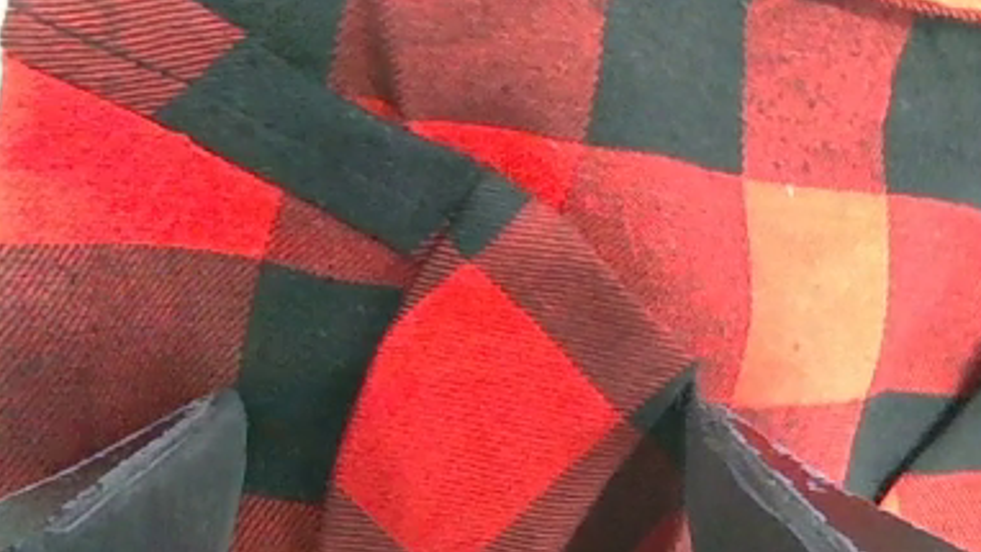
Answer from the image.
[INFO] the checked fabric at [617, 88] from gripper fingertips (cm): 5.7
